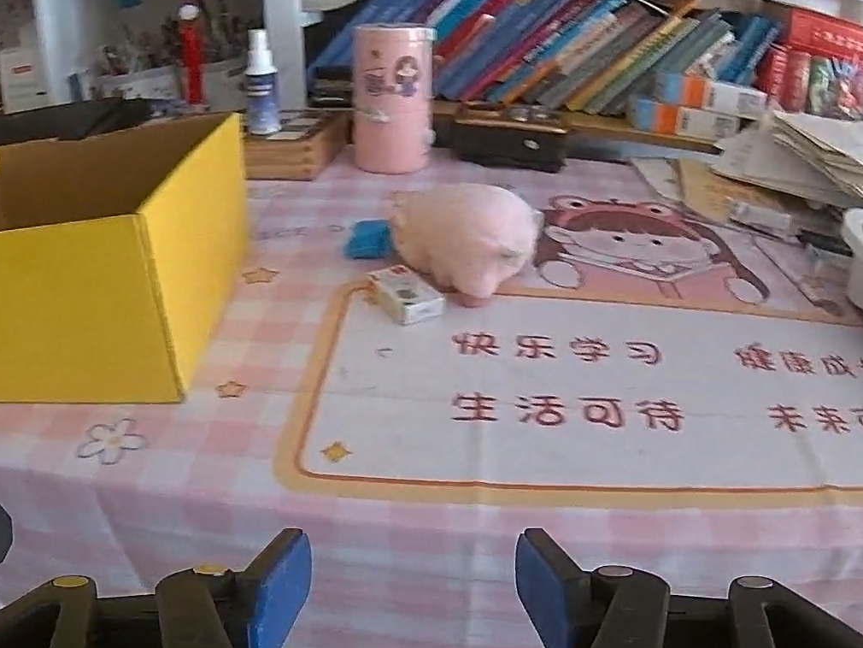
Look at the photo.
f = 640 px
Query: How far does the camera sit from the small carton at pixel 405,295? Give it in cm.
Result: about 42.1 cm
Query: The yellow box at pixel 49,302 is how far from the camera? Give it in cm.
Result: about 30.4 cm
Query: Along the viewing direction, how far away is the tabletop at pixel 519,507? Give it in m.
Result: about 0.297 m
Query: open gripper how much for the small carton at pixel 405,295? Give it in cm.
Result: about 3.8 cm
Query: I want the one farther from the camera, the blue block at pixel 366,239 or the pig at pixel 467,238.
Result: the blue block
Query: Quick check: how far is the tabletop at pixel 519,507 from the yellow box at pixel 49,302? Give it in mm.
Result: about 268 mm
